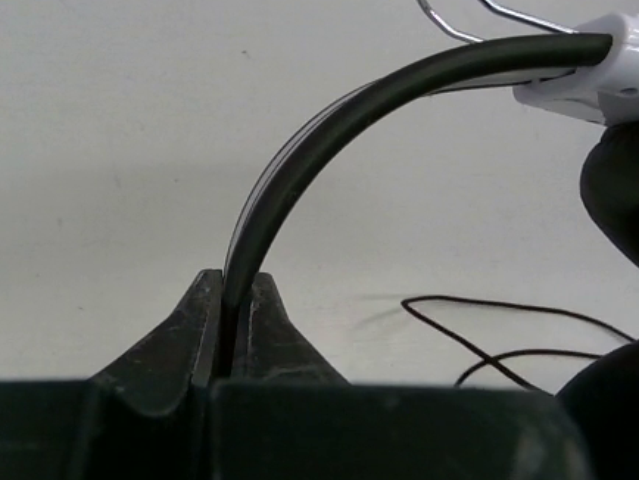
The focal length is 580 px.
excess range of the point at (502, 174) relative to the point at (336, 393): 0.602 m
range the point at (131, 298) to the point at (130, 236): 0.058 m
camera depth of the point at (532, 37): 0.128 m
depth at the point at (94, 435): 0.038 m
